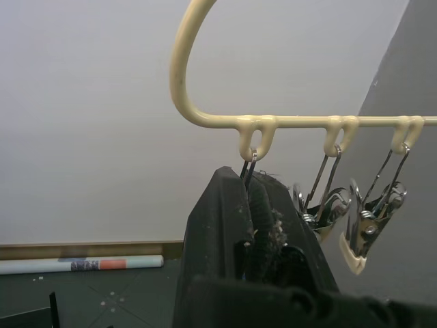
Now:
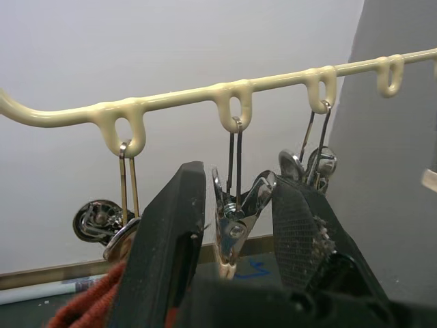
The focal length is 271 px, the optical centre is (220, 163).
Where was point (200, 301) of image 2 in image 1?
on the gripper
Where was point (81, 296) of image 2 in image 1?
on the gripper
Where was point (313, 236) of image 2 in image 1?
on the gripper
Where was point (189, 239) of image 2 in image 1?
on the gripper
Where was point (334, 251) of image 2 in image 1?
on the gripper
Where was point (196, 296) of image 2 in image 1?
on the gripper
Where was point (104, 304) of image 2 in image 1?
on the gripper
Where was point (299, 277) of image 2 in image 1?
on the gripper
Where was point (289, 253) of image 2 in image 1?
on the gripper
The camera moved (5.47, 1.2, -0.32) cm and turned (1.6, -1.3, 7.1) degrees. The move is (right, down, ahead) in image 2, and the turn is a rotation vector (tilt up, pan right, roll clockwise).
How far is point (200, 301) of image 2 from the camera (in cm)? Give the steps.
Same point in image 1: it moves with the camera, so can't triangulate
Estimated depth ≈ 5.0 cm
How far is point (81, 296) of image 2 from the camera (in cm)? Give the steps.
Same point in image 1: it moves with the camera, so can't triangulate
Estimated depth ≈ 8.5 cm
